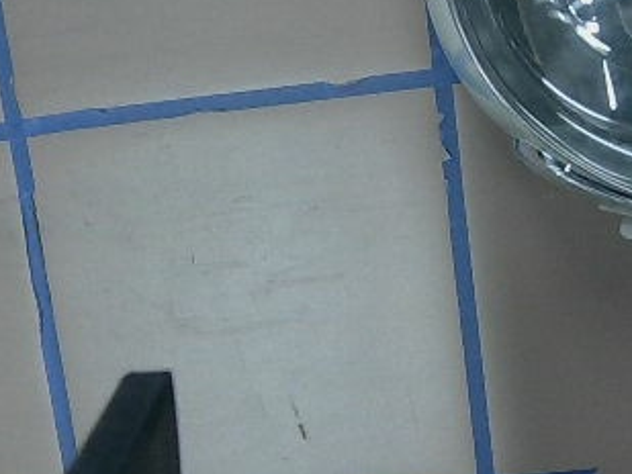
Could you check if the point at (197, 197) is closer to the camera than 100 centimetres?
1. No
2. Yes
2
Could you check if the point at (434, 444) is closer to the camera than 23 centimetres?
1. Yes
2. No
2
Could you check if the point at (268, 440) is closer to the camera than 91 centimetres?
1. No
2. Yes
2
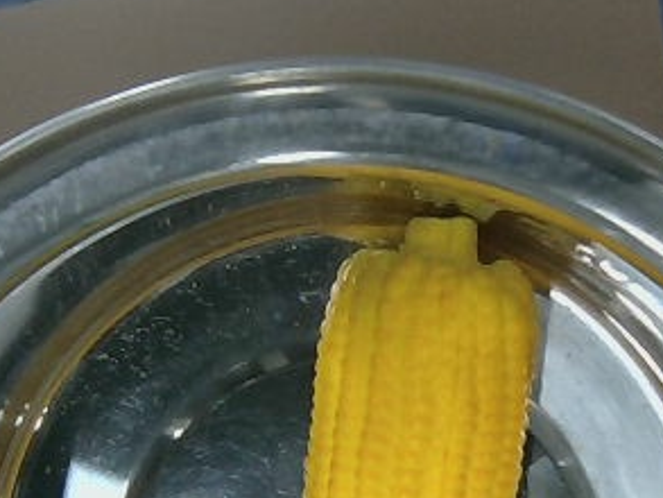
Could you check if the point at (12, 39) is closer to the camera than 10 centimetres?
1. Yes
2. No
2
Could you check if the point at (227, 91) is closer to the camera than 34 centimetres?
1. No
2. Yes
2
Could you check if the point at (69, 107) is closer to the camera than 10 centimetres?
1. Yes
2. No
2
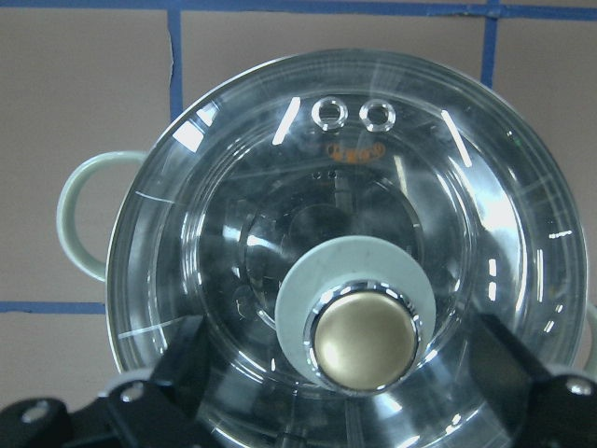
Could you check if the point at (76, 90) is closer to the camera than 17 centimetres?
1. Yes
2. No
2
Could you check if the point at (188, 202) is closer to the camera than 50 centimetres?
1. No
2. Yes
2
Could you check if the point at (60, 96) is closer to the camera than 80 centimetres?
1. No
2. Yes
2
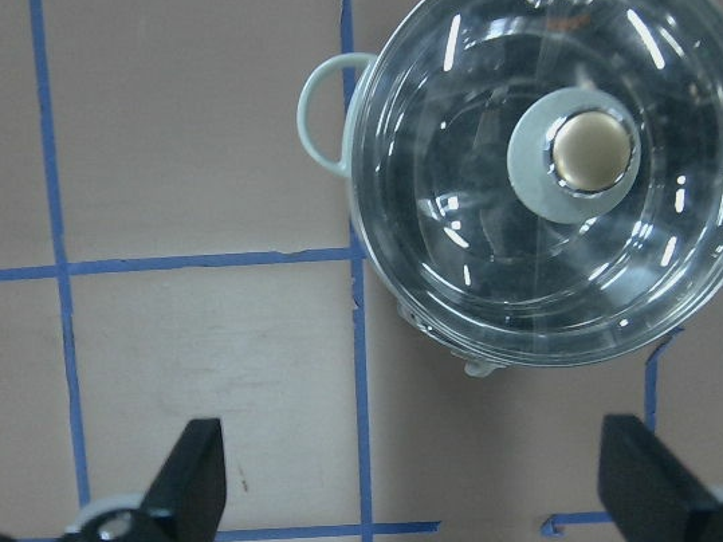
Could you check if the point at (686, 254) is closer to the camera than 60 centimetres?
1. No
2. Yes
2
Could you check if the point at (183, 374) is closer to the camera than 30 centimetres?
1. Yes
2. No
2
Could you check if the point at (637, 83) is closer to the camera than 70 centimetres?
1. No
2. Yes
2
